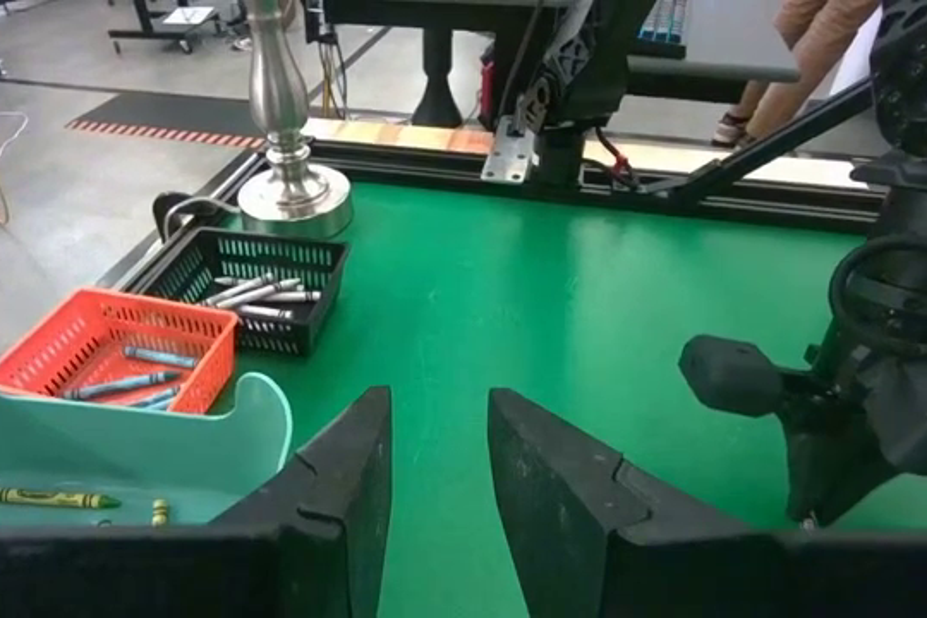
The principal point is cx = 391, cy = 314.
> Suppose the fingertips of the gripper sit at the origin. Along the camera axes, x right, y down, z forward, where is the blue crayon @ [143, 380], in inches?
(-8.2, 1.3, 13.1)
